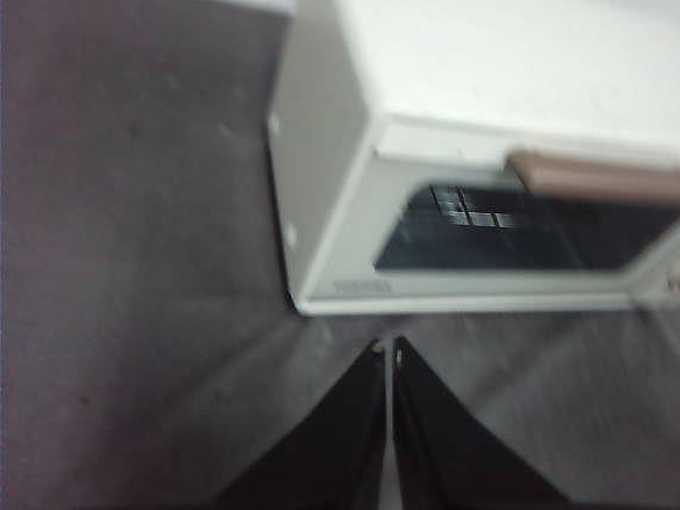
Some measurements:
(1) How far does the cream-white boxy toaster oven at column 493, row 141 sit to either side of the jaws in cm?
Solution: 5.3 right
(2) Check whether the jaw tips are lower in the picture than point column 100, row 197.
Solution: yes
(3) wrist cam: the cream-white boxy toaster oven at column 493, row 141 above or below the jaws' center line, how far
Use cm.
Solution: 1.5 up
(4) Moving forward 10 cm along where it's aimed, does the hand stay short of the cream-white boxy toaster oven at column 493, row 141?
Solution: yes
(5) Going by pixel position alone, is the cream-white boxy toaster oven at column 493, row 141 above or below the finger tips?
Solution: above
